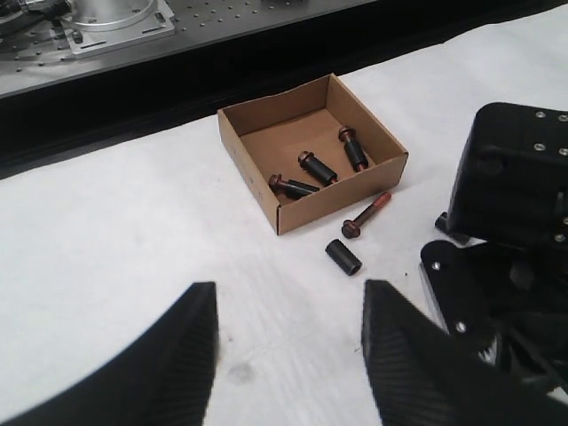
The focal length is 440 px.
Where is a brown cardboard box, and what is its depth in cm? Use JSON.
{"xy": [342, 190], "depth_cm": 43.1}
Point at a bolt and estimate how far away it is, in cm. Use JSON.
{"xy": [366, 216], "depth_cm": 44.1}
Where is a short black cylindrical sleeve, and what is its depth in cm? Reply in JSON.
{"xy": [343, 256], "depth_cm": 40.7}
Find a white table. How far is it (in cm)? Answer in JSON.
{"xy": [134, 249], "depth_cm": 42.7}
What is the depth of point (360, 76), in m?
0.599
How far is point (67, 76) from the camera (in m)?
0.502
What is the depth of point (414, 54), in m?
0.633
